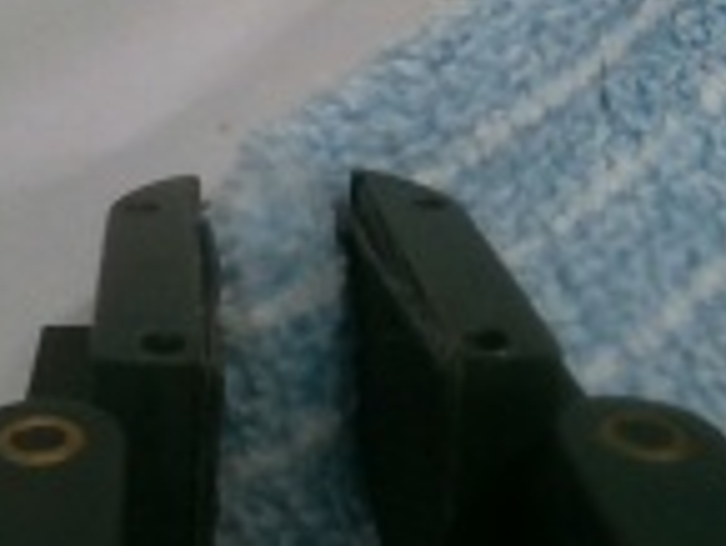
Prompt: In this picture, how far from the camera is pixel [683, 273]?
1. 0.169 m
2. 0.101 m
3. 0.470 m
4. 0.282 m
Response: 2. 0.101 m

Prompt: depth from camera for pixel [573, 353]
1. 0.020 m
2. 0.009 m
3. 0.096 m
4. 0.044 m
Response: 3. 0.096 m

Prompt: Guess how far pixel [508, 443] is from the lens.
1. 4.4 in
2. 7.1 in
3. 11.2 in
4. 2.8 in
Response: 4. 2.8 in

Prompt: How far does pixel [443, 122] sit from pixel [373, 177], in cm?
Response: 1.0 cm

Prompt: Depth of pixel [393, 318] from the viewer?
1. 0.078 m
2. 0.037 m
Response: 1. 0.078 m

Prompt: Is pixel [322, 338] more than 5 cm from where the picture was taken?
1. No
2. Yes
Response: 2. Yes

